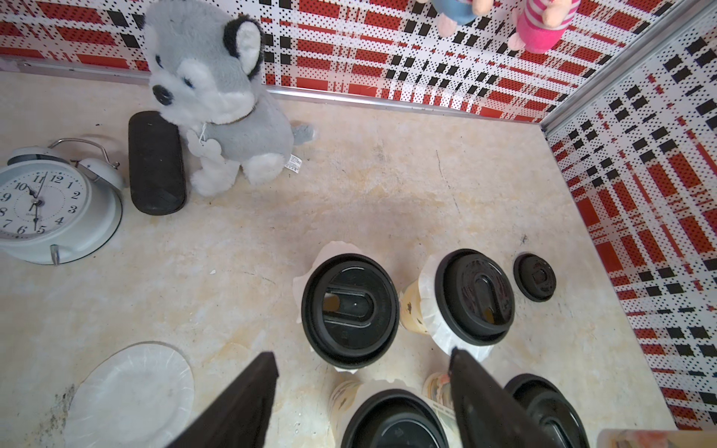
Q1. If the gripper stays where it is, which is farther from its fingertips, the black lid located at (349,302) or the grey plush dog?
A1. the grey plush dog

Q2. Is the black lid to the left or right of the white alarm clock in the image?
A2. right

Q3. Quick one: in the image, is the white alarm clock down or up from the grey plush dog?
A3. down

